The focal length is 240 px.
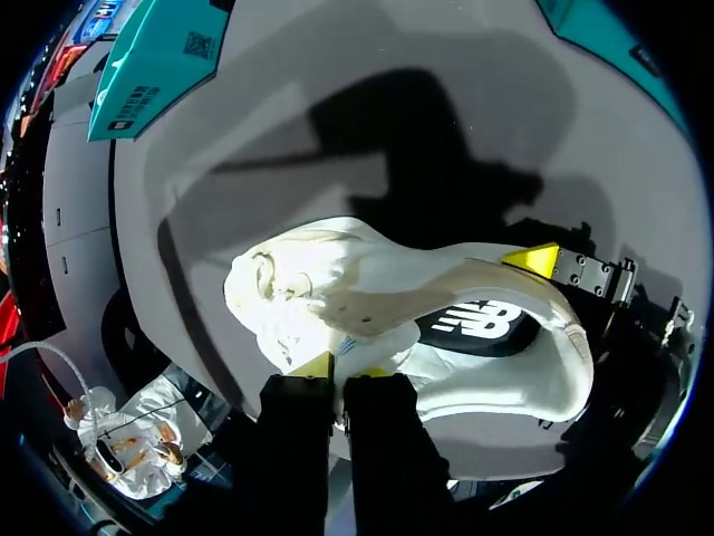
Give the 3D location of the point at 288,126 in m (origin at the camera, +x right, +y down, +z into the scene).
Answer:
(-0.057, -0.132, 0.188)

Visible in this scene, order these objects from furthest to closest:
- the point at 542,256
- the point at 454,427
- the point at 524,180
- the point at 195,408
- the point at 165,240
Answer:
1. the point at 195,408
2. the point at 165,240
3. the point at 454,427
4. the point at 524,180
5. the point at 542,256

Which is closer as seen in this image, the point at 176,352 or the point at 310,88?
the point at 310,88

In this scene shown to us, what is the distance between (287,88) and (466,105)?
0.538ft

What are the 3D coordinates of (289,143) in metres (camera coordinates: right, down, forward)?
(-0.056, -0.115, 0.193)

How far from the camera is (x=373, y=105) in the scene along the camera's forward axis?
15.7 centimetres

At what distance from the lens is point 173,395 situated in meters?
0.704

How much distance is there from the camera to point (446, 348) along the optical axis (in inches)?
5.94

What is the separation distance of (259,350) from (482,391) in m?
0.277

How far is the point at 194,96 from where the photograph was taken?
0.722 ft

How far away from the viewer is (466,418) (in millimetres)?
207

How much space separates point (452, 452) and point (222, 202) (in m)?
0.447

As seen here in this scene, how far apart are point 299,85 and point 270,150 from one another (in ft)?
0.235

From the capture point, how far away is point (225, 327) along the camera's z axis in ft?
1.029

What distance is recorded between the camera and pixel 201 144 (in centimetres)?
23.6

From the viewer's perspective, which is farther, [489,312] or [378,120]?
[378,120]

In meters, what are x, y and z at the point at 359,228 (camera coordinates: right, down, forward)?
(0.008, -0.031, 0.185)

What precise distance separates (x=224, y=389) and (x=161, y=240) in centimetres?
32.2

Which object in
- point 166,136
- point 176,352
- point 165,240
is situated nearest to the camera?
point 166,136

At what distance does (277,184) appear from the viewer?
0.691ft

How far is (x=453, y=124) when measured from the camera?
14.1 cm

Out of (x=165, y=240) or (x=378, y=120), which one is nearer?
(x=378, y=120)

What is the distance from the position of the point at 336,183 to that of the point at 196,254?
0.241 metres
